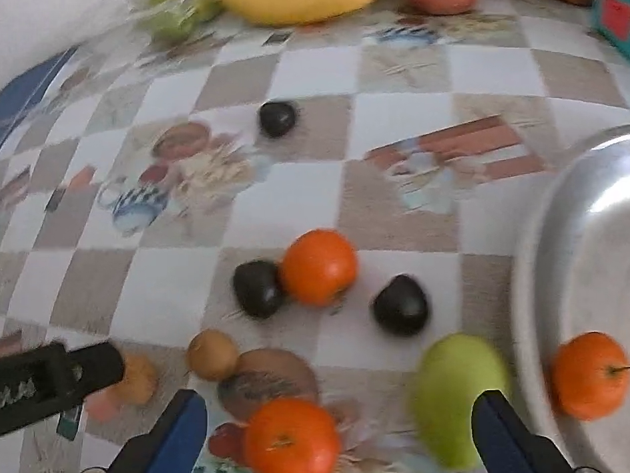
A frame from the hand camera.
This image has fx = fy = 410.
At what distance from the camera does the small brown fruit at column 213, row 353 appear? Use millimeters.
The small brown fruit at column 213, row 353 appears at a camera distance of 179 millimeters.
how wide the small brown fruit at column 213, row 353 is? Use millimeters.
The small brown fruit at column 213, row 353 is roughly 24 millimeters across.
